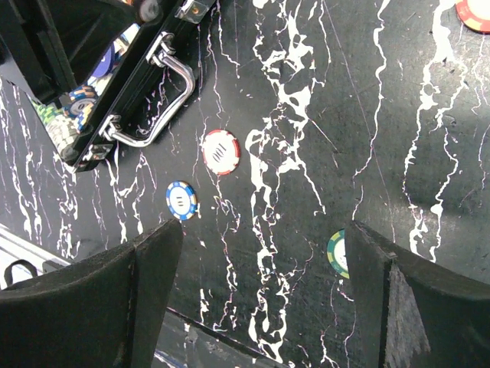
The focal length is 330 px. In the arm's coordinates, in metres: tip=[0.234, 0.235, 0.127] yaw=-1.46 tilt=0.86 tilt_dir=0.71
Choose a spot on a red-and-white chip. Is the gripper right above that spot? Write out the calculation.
Red-and-white chip: at (220, 146)
Spot straight below the gripper: (349, 185)
Gap right in the picture ~ -0.118 m
Gap up in the picture ~ 0.024 m
Picture right, in the arm's axes = (cos(yaw), sin(yaw)) = (cos(-1.46), sin(-1.46)) = (0.111, -0.994)
Picture up, in the arm's axes = (-sin(yaw), cos(yaw)) = (0.994, 0.111)
Move = gap right * picture right + gap up * picture up = -0.118 * (0.111, -0.994) + 0.024 * (0.994, 0.111) = (0.011, 0.120) m
New position = tip + move = (0.234, 0.235) + (0.011, 0.120) = (0.245, 0.355) m
Distance to move = sqrt(0.011**2 + 0.120**2) = 0.121 m
Lined up (within 0.02 m)? 0.121 >= 0.02, so no
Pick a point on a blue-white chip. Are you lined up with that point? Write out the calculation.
Blue-white chip: at (179, 195)
Spot straight below the gripper: (349, 185)
Gap right in the picture ~ -0.175 m
Gap up in the picture ~ -0.027 m
Picture right, in the arm's axes = (cos(yaw), sin(yaw)) = (cos(-1.46), sin(-1.46)) = (0.111, -0.994)
Picture up, in the arm's axes = (-sin(yaw), cos(yaw)) = (0.994, 0.111)
Move = gap right * picture right + gap up * picture up = -0.175 * (0.111, -0.994) + (-0.027) * (0.994, 0.111) = (-0.046, 0.171) m
New position = tip + move = (0.234, 0.235) + (-0.046, 0.171) = (0.188, 0.406) m
Distance to move = sqrt((-0.046)**2 + 0.171**2) = 0.177 m
Lined up (within 0.02 m)? 0.177 >= 0.02, so no
